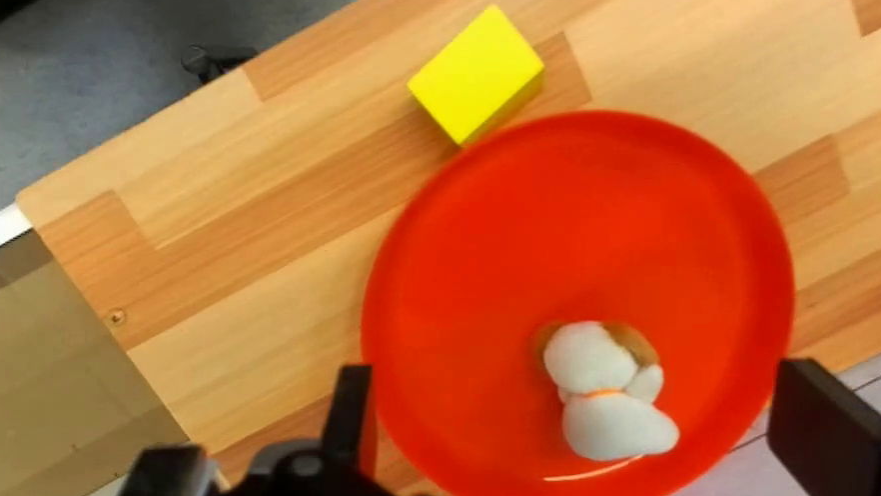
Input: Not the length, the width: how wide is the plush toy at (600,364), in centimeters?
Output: ~4.2 centimeters.
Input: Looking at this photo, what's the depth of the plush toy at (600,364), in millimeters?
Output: ~291 millimeters.
